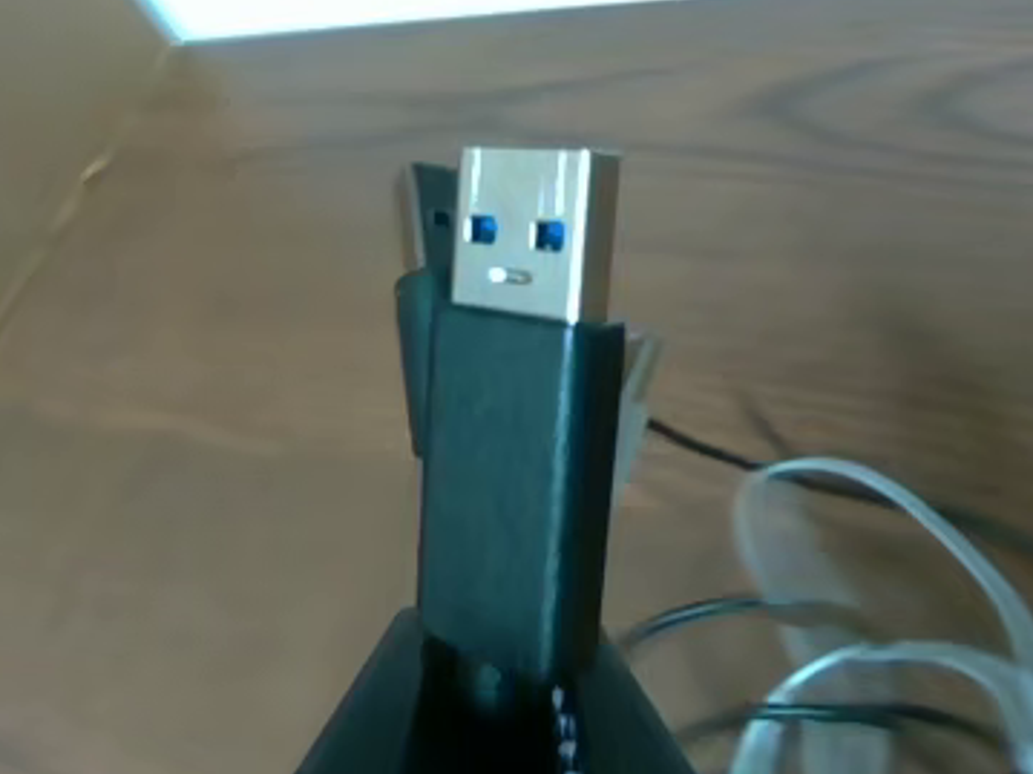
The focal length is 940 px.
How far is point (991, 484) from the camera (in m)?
0.387
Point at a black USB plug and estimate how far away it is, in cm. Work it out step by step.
Pixel: (528, 349)
Opposite edges: (503, 672), (541, 150)
Size in pixels = √((541 - 503)² + (672 - 150)²) = 523 px
Real size ≈ 4.7 cm
Depth = focal length × real size / size in pixels = 940 × 4.7 / 523 = 8.4 cm
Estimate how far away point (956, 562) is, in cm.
37.6
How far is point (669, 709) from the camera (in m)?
0.385
